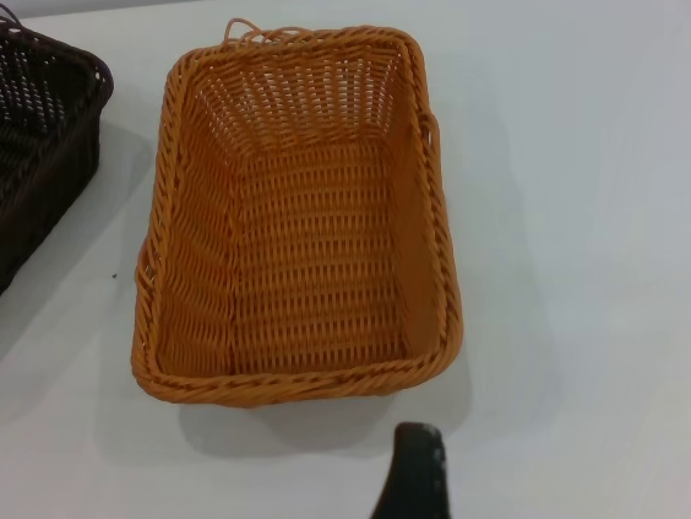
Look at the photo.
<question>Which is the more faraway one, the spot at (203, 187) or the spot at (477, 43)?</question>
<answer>spot at (477, 43)</answer>
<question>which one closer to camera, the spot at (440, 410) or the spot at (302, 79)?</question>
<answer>spot at (440, 410)</answer>
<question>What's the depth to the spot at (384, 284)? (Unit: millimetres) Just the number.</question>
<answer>547</answer>
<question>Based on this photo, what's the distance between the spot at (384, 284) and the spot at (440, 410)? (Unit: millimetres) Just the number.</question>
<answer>103</answer>
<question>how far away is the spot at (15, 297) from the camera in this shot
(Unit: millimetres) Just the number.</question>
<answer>588</answer>
